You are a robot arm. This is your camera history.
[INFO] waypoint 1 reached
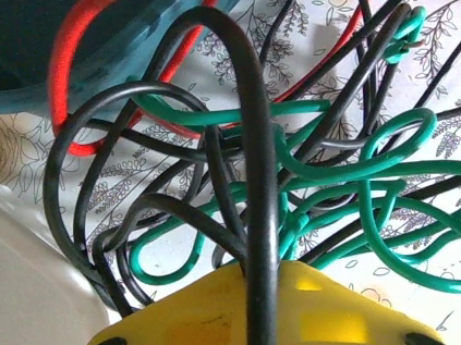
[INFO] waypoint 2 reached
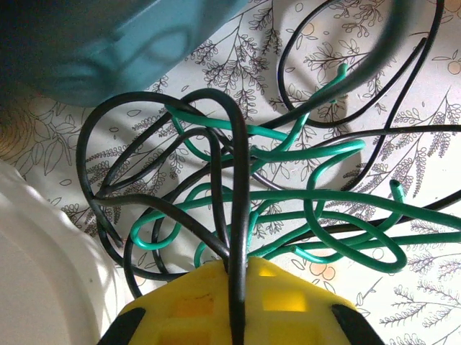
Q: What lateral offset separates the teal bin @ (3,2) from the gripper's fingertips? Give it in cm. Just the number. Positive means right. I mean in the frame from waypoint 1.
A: -11.8
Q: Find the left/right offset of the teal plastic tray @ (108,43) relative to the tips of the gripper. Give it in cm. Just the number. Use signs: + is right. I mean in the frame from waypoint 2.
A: -4.2
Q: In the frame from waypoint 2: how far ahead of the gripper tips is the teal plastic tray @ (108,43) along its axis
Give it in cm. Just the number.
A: 2.8
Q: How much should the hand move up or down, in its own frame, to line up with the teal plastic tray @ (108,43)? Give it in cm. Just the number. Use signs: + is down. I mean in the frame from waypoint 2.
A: -7.0
